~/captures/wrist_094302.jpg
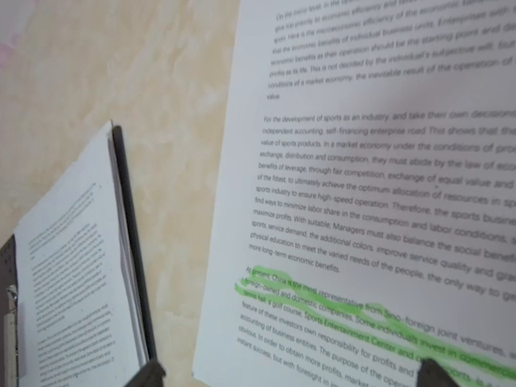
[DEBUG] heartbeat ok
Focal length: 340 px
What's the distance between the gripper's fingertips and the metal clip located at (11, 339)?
38.8 cm

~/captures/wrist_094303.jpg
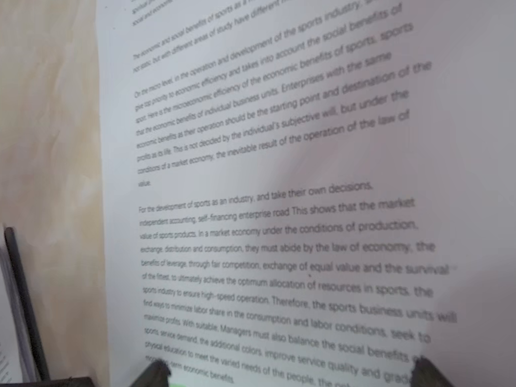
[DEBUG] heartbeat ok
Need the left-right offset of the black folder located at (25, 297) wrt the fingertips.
Left: 18.7 cm

